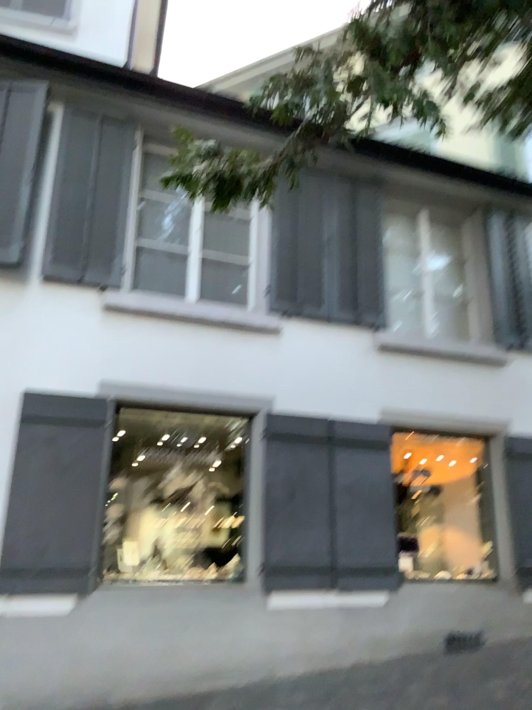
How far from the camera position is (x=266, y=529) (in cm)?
477

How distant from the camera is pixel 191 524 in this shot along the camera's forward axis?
4.68 m

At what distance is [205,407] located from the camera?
497 cm

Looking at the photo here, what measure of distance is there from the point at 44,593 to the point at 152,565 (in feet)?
2.54

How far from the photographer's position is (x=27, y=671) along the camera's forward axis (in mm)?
3961

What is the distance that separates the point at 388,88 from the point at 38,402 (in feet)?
13.8

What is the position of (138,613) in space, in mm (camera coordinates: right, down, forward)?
(-935, 1963, 4379)

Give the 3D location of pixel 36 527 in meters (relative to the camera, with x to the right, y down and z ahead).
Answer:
(-1.63, 1.28, 4.22)

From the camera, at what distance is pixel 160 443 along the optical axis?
4785mm

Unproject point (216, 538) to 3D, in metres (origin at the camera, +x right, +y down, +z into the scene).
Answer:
(-0.39, 1.52, 4.72)

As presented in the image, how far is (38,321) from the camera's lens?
465 centimetres

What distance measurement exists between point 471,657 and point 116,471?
2.94 meters

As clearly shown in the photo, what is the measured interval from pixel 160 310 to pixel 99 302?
1.63 feet

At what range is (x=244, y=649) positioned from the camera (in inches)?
176

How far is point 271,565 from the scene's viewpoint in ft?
15.6

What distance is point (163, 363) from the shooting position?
4887 millimetres
